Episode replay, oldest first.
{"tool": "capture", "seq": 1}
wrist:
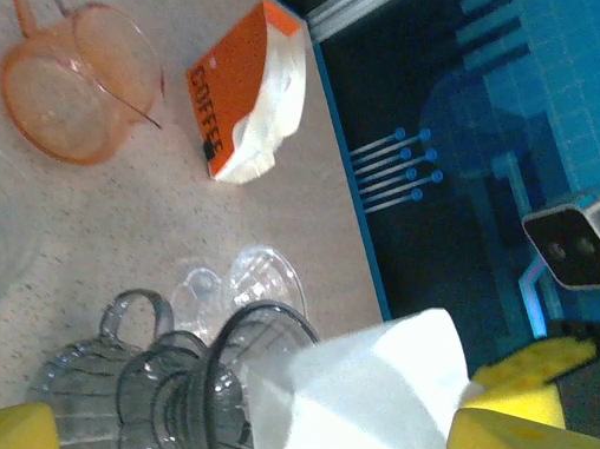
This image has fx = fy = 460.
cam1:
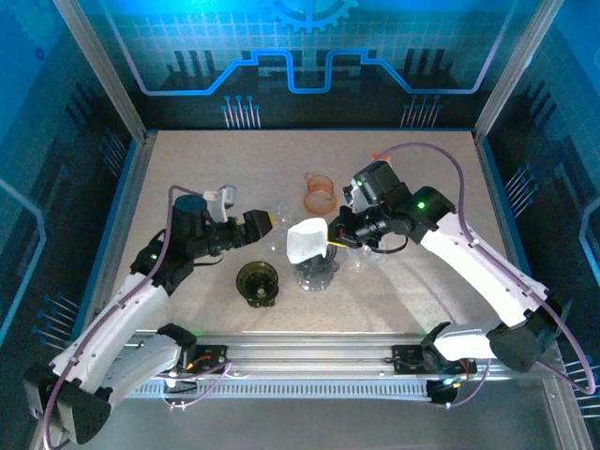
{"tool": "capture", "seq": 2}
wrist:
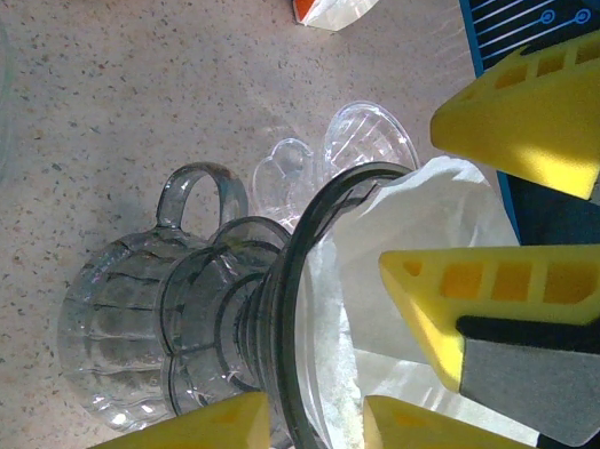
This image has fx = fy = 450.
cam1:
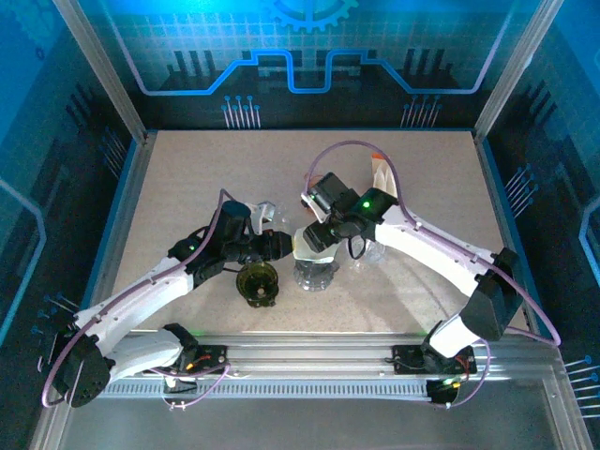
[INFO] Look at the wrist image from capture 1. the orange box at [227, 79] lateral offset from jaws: 2.6 centimeters left
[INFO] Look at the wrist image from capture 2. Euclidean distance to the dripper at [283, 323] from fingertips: 2.1 centimeters
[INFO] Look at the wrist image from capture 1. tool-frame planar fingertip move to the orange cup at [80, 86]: 14.8 centimeters left; 2.9 centimeters up
